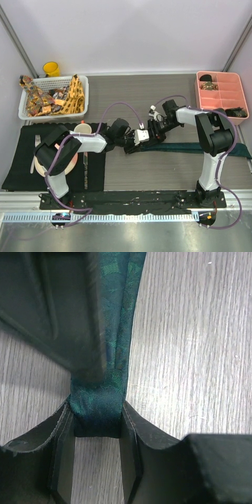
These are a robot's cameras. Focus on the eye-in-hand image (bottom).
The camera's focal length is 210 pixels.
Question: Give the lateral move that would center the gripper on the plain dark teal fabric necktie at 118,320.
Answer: right: 0.015 m

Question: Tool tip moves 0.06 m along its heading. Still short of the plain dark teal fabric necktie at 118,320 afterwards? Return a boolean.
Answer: false

